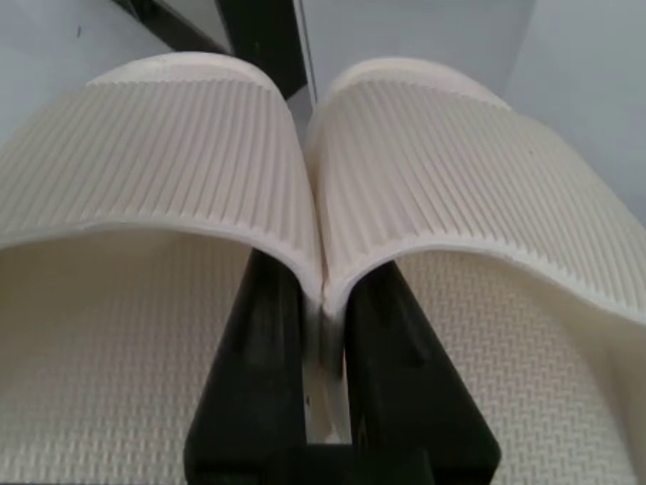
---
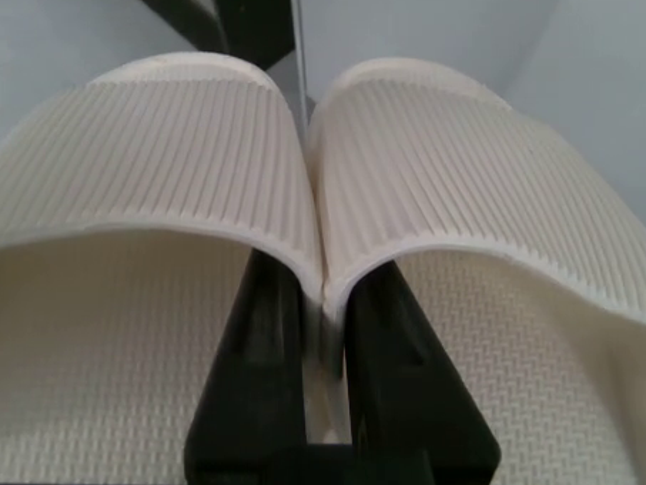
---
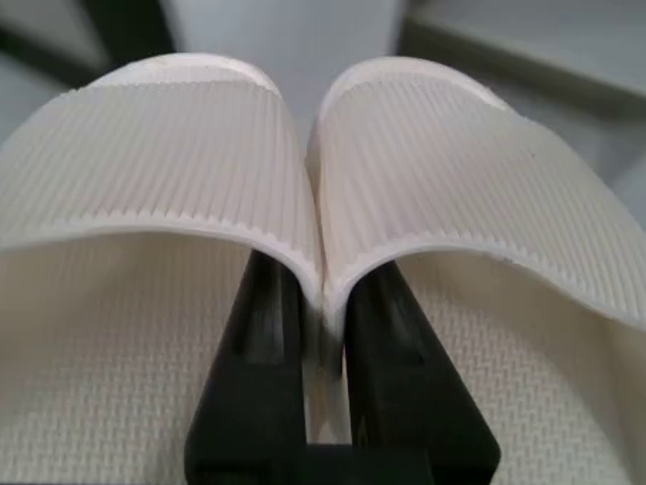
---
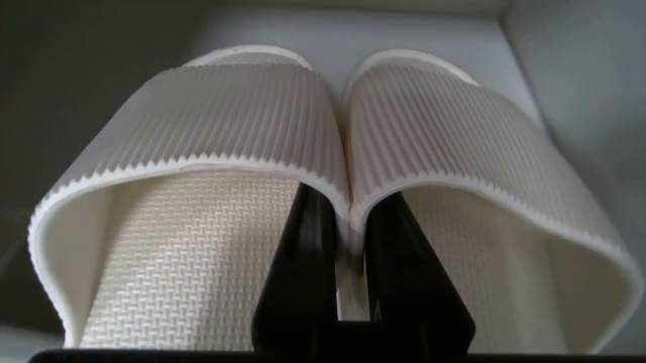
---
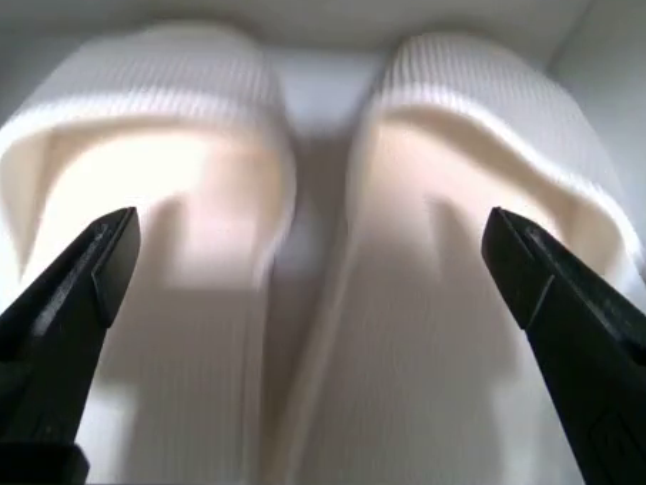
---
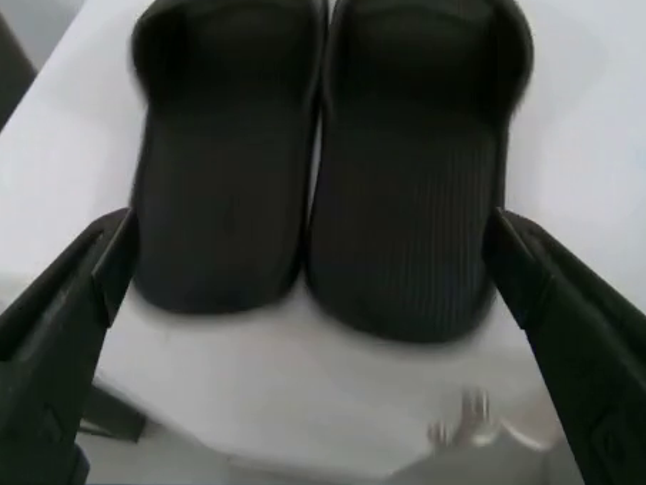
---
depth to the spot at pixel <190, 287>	21.9 cm
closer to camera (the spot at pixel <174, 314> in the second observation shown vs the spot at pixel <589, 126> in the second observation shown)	The spot at pixel <174, 314> in the second observation shown
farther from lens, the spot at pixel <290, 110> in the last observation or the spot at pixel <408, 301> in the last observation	The spot at pixel <290, 110> in the last observation
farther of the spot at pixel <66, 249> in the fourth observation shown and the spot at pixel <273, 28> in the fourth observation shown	The spot at pixel <273, 28> in the fourth observation shown
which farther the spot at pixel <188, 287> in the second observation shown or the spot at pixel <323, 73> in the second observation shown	The spot at pixel <323, 73> in the second observation shown
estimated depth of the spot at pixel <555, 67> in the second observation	36.0 cm
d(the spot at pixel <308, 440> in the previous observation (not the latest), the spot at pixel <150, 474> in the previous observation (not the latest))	5.2 cm
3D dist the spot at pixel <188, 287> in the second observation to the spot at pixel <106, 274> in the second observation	2.7 cm
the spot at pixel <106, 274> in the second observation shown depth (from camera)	14.3 cm
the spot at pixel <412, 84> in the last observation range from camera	24.4 cm
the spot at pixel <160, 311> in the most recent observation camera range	22.2 cm
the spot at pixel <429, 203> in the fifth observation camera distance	20.2 cm
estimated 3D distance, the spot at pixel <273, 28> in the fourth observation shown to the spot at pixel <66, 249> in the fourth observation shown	21.9 cm
